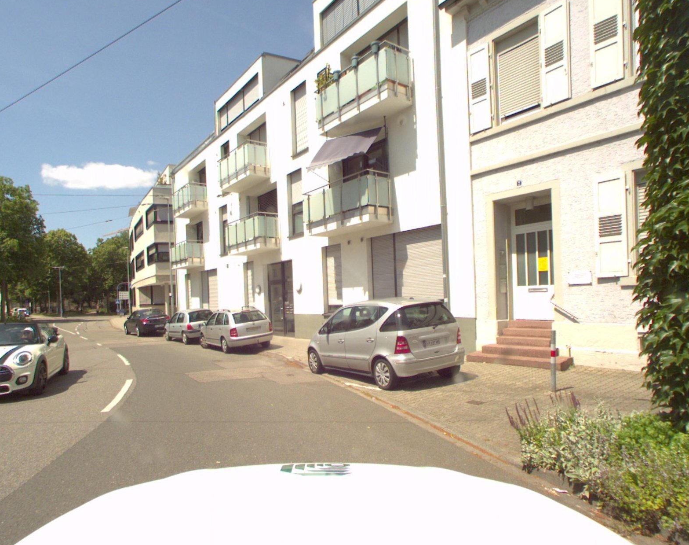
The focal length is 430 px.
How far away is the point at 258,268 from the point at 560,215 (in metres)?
12.9

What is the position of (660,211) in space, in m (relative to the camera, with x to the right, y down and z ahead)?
(2.27, -0.43, 3.36)

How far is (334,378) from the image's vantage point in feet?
28.8

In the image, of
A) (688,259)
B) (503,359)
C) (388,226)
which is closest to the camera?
(688,259)

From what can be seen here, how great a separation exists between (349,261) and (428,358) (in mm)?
7075

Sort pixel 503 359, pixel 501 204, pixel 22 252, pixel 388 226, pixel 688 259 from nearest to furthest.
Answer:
1. pixel 688 259
2. pixel 503 359
3. pixel 501 204
4. pixel 388 226
5. pixel 22 252

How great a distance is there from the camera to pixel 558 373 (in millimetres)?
8012

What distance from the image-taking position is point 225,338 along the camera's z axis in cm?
1357

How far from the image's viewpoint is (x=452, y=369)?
26.4 ft

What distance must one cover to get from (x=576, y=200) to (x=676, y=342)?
631 centimetres

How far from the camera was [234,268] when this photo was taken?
2090cm

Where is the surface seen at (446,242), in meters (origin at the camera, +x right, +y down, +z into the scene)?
(2.51, -0.72, 11.17)

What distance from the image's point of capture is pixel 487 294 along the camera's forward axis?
33.9 feet

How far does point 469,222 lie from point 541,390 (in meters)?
4.87

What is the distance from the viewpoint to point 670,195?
3.44 m

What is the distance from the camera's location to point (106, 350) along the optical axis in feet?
51.0

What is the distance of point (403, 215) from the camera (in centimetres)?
1230

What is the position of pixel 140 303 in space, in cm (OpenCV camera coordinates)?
(-2043, 310, 4072)

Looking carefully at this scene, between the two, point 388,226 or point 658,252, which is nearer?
point 658,252

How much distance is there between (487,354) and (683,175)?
6688 millimetres

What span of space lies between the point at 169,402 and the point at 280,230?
1166 centimetres

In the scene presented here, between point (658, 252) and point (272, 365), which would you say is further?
point (272, 365)

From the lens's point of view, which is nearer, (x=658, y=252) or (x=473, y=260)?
(x=658, y=252)
